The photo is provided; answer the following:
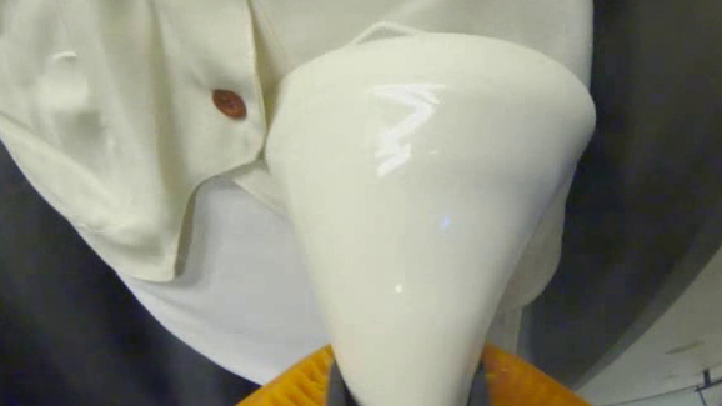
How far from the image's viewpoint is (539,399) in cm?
9.1

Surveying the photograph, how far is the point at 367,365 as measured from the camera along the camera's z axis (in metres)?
0.10

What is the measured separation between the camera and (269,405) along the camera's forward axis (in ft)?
0.33

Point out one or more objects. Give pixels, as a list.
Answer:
- glossy white garment steamer (425, 212)
- booth wall (705, 88)

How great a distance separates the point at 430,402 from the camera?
0.325 feet

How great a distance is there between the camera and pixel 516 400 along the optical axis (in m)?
0.09
